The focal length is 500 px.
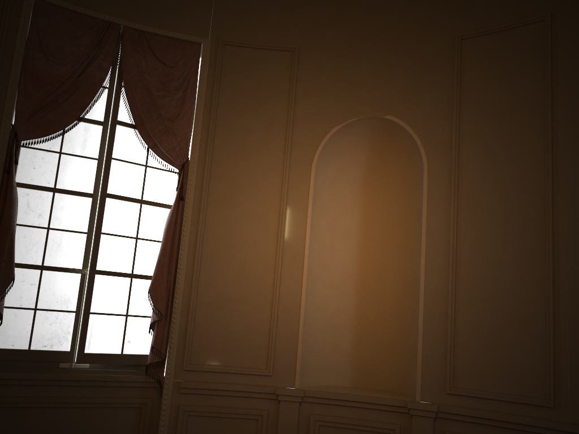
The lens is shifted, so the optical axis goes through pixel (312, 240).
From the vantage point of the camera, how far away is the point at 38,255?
389cm

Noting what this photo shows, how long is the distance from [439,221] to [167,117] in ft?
7.83

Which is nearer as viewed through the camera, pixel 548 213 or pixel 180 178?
pixel 548 213

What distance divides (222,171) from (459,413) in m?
2.63

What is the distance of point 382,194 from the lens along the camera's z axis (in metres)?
4.52

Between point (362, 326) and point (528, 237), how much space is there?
1.57 metres

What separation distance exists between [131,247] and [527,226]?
3056mm

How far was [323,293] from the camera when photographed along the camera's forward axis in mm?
4307

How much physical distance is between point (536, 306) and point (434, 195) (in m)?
1.10

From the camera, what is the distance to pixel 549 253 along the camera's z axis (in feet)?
11.2

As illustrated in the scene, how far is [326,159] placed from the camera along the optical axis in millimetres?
4383

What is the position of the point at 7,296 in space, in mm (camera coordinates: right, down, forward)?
(-2296, 428, 3774)

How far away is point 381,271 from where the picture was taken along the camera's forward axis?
440cm

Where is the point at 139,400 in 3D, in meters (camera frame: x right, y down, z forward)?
(-1.39, 1.28, 4.02)

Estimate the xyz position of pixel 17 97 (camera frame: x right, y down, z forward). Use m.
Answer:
(-2.20, -1.06, 3.74)

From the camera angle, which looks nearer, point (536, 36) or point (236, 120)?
point (536, 36)

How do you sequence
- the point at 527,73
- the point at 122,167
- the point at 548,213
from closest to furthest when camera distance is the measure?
the point at 548,213 < the point at 527,73 < the point at 122,167

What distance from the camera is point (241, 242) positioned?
4127 millimetres

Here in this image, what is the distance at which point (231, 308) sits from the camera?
4035 millimetres

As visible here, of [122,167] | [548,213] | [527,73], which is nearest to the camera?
[548,213]

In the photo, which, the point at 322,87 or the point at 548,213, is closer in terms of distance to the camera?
the point at 548,213

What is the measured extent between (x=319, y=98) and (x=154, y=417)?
2991mm

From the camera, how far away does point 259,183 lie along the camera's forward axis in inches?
166
